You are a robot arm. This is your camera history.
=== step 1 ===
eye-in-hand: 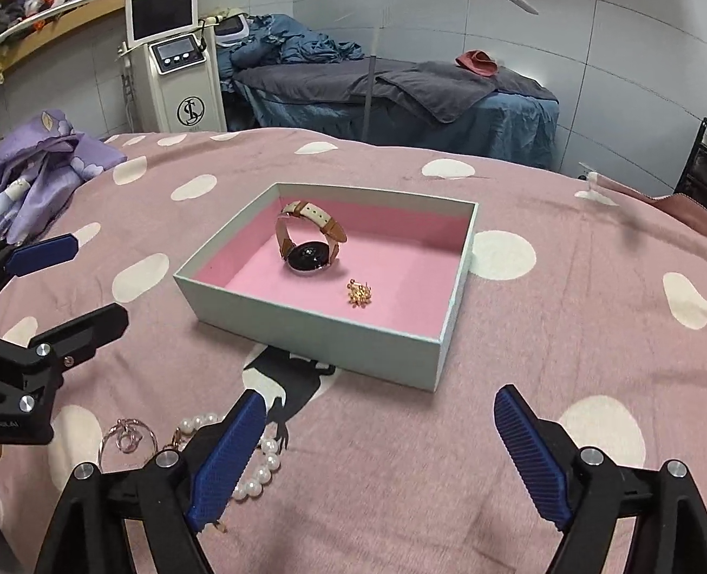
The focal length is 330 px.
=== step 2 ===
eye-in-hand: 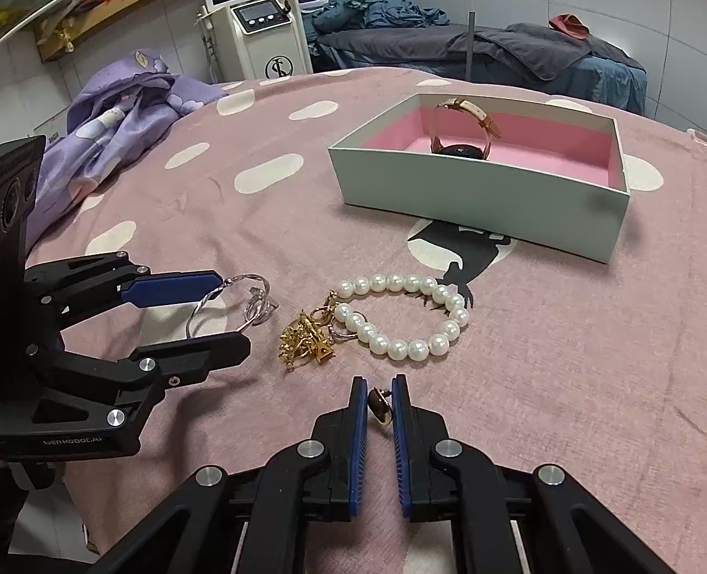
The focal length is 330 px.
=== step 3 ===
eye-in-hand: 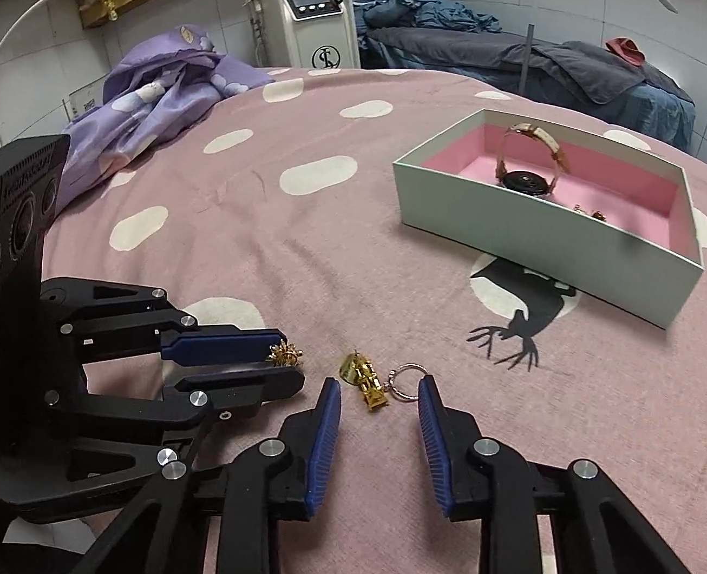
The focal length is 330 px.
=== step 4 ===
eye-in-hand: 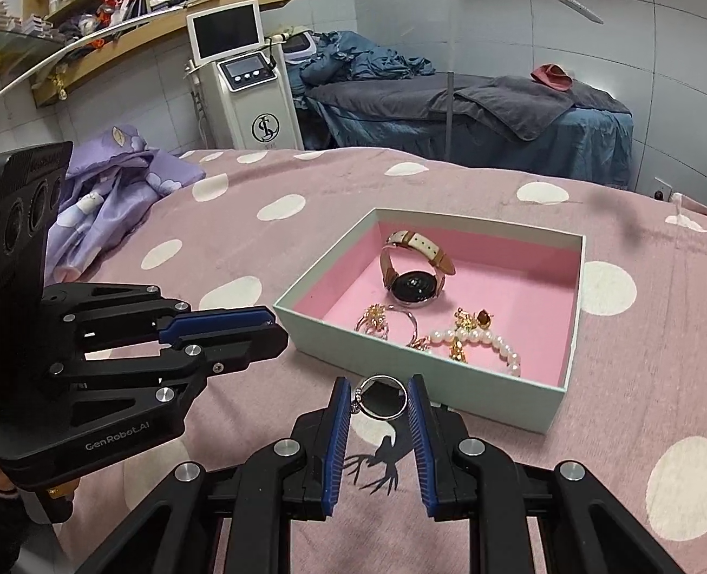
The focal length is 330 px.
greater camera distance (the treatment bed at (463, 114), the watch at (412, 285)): the treatment bed
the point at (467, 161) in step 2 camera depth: 6.7 inches
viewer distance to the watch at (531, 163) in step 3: 10.5 inches
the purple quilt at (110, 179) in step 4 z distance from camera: 18.6 inches
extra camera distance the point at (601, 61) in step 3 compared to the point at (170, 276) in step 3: 12.0 inches
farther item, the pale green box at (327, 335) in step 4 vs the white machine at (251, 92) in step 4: the white machine
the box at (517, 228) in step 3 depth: 6.7 inches
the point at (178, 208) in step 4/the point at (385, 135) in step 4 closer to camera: the point at (178, 208) in step 4
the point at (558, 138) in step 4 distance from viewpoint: 25.5 inches
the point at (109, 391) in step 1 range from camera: 7.7 inches
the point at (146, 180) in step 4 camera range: 22.4 inches
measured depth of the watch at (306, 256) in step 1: 11.2 inches
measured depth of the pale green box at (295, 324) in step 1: 7.6 inches
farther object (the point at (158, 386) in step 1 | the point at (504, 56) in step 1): the point at (504, 56) in step 1
